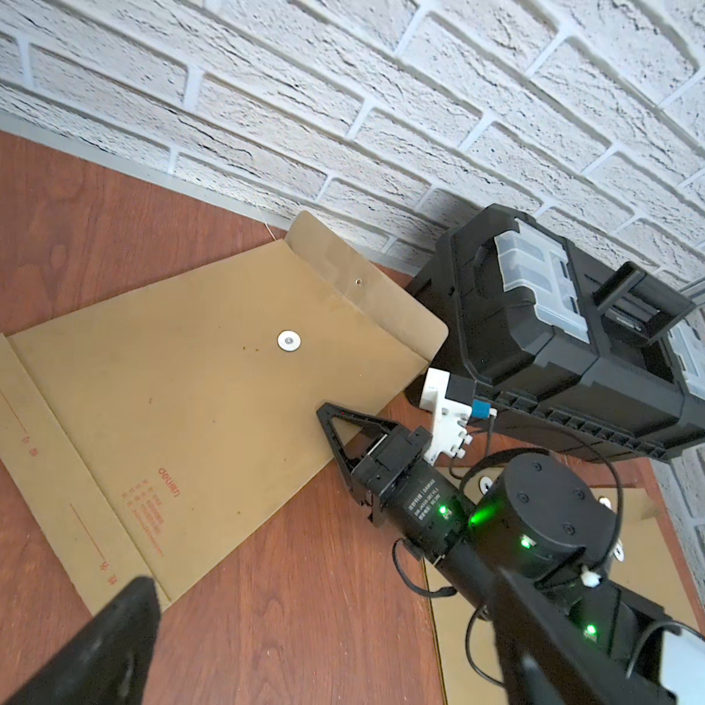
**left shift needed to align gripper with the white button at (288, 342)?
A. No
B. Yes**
B

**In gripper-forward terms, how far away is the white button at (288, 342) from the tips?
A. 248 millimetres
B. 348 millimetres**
B

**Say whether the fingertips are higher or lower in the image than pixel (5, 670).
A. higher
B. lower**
A

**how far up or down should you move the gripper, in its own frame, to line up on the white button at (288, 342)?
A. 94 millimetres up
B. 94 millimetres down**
B

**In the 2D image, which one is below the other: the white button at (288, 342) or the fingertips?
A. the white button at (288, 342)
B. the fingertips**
B

